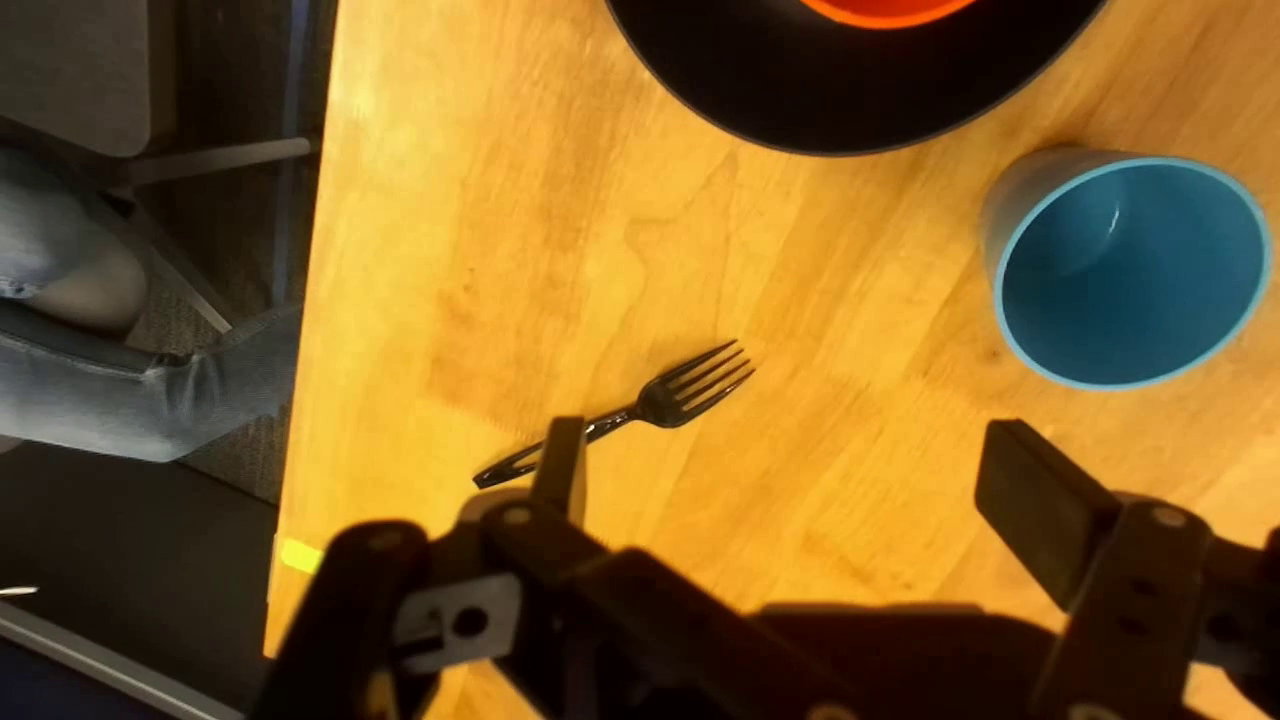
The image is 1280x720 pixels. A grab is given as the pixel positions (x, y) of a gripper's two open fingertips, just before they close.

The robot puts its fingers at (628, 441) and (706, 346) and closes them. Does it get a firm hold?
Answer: No

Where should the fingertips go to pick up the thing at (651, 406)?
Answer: [[637, 358], [684, 434]]

